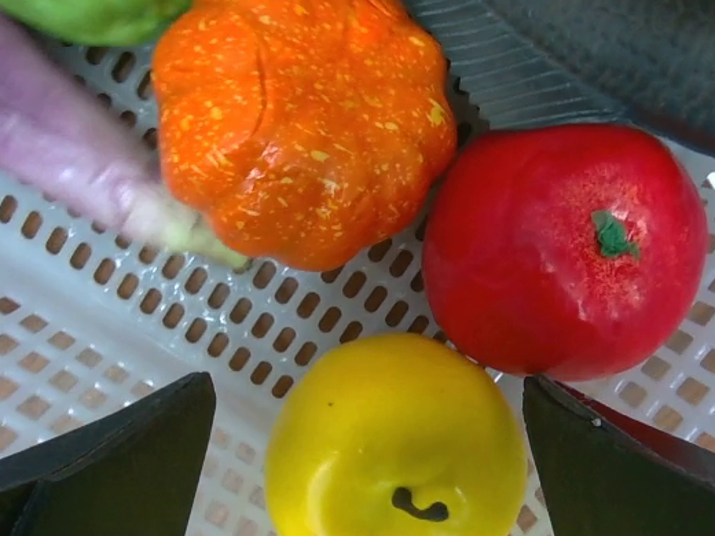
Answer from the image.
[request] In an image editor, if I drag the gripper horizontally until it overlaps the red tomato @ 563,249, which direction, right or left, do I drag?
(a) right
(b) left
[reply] a
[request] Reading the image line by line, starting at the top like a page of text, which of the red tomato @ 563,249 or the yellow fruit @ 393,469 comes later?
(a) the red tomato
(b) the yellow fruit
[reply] b
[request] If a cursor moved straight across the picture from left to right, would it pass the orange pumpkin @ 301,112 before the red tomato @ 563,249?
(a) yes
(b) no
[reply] a
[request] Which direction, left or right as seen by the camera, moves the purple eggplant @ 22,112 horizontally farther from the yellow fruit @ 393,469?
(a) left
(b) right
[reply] a
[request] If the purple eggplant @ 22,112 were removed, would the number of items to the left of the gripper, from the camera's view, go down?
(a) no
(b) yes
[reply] b
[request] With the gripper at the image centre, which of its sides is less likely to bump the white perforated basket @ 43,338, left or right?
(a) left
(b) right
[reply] b
